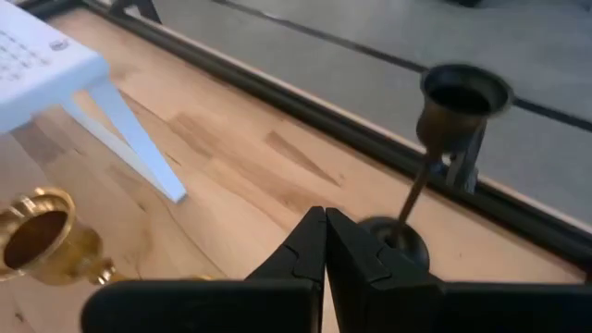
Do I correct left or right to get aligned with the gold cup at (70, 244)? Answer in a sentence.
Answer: Relative to the gripper, the gold cup at (70, 244) is on the left.
